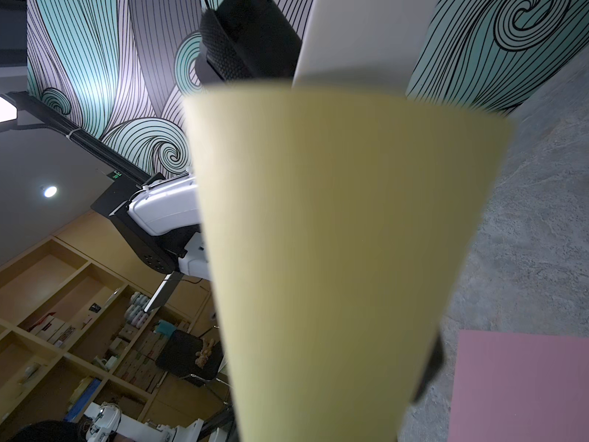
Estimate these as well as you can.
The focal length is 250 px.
EE-frame vertical error the pink paper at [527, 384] ... Down: 14.5cm.
the pink paper lateral offset from the jaws ... Right: 22.1cm.
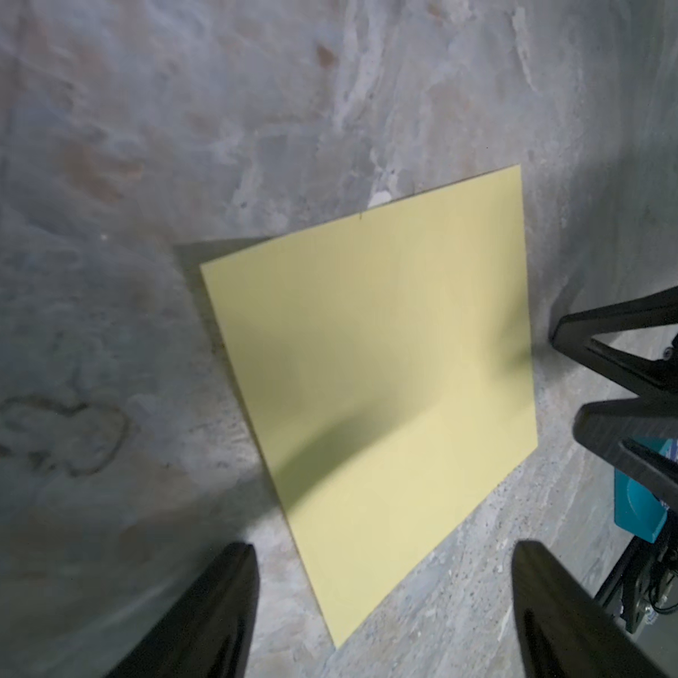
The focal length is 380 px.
EE-frame vertical error the paper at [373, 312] ... Up: 4.7cm.
the paper lateral offset from the jaws ... Left: 0.3cm.
